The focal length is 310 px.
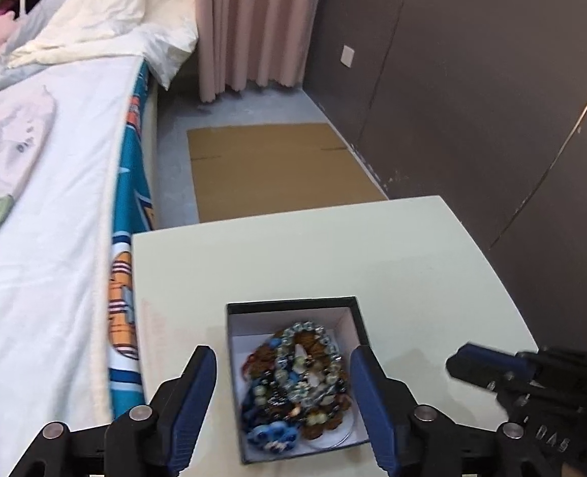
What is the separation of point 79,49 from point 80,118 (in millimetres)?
571

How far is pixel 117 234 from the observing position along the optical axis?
1.067 feet

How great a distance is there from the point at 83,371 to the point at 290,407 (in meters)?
0.183

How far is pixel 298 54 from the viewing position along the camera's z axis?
4.889 ft

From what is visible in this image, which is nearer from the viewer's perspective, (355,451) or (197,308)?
(355,451)

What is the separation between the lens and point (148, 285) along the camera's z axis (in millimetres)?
282

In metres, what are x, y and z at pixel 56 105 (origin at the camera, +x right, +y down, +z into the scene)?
(-0.528, -0.322, 0.511)

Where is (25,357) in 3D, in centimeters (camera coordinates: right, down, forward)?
(-25.4, 10.4, 19.8)

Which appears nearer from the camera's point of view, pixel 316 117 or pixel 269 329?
pixel 269 329

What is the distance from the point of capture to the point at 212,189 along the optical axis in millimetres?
1056

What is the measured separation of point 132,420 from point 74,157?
489mm

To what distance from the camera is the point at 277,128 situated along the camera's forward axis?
1.391m

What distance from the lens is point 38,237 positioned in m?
0.289

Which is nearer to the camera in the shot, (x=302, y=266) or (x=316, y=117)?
(x=302, y=266)

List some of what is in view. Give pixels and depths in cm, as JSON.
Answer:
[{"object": "bed", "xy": [40, 202], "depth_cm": 32.6}, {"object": "dark wall", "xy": [507, 70], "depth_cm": 57.1}, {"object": "white table", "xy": [329, 249], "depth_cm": 35.3}]

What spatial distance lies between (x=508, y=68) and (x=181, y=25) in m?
1.218

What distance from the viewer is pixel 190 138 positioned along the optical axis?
1.253 metres

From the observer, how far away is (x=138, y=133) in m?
0.525
